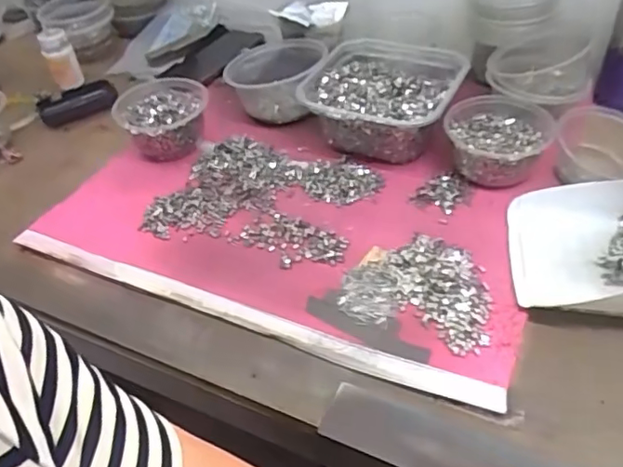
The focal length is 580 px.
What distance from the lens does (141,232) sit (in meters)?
0.628

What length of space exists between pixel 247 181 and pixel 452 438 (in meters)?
0.364

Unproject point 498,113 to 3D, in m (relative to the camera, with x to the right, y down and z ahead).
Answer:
(0.212, -0.135, 0.653)

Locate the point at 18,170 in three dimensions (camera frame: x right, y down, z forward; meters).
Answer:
(-0.389, -0.083, 0.768)

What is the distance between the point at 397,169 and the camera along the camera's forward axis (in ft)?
2.167

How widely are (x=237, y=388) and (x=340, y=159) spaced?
11.92 inches

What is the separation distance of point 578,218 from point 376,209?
20.3 cm

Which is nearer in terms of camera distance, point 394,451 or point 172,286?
point 394,451

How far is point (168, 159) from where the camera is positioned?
71.1 cm

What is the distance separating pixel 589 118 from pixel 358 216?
0.272 m

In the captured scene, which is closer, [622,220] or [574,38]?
[622,220]

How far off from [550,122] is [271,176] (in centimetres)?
31.3

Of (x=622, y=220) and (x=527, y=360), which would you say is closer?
(x=527, y=360)

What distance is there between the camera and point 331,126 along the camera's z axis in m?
0.667

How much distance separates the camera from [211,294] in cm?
55.5

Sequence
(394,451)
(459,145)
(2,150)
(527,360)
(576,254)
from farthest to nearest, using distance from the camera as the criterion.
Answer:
(2,150) → (459,145) → (576,254) → (527,360) → (394,451)

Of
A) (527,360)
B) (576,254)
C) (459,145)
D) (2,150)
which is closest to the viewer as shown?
(527,360)

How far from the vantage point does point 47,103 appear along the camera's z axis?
83.9 centimetres

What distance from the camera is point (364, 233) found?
0.594m

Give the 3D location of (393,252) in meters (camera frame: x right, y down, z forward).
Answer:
(0.081, 0.019, 0.566)

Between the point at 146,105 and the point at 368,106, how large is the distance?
271 mm

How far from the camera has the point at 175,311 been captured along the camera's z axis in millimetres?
562

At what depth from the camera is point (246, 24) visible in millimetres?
948
